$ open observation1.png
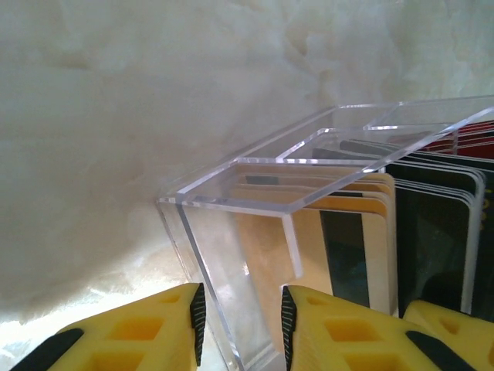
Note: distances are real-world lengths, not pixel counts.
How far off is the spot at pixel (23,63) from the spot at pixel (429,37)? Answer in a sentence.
The distance separating the spot at pixel (429,37) and the spot at pixel (23,63) is roughly 21 cm.

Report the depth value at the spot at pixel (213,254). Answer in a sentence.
From the viewpoint of this photo, the spot at pixel (213,254) is 12 cm away.

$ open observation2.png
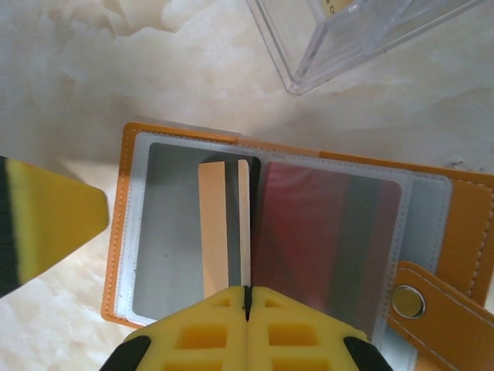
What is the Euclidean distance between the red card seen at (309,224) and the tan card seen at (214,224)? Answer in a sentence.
distance from the red card seen at (309,224) to the tan card seen at (214,224) is roughly 4 cm

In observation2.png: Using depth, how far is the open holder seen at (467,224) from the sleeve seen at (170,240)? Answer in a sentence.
Going straight from the open holder seen at (467,224) to the sleeve seen at (170,240) covers 12 cm.

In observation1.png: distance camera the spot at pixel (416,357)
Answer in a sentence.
Relative to the camera, the spot at pixel (416,357) sits at a depth of 5 cm.

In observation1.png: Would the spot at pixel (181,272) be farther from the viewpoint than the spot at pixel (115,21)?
yep

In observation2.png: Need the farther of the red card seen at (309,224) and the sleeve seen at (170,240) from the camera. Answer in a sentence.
Of the red card seen at (309,224) and the sleeve seen at (170,240), the one sitting further away is the sleeve.

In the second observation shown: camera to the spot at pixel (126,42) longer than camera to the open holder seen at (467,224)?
yep

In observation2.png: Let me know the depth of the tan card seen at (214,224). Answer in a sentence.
Seen from the camera, the tan card seen at (214,224) lies at a depth of 13 cm.

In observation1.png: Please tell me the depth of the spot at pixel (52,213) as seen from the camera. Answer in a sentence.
From where the picture was taken, the spot at pixel (52,213) is about 9 cm away.

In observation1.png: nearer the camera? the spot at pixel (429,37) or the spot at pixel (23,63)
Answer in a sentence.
Of the spot at pixel (429,37) and the spot at pixel (23,63), the one in front from the camera's view is the spot at pixel (23,63).

